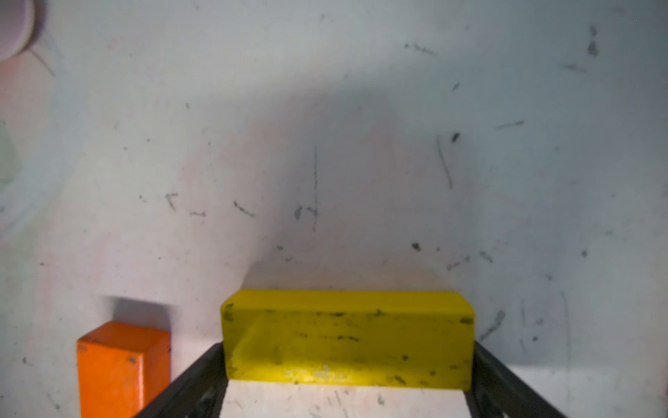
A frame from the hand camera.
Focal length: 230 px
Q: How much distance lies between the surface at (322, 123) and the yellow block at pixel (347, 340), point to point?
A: Close to 7.3 centimeters.
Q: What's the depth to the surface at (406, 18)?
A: Estimated at 8.1 centimeters.
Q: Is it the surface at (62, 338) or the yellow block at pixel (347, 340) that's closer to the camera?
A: The yellow block at pixel (347, 340), by the look of it.
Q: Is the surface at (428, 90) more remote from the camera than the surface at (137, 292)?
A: No
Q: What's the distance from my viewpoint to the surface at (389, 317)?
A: Approximately 7.9 centimeters.
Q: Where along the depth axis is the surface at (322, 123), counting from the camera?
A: About 8.9 centimeters from the camera.
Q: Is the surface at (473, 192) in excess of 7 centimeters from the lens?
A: Yes
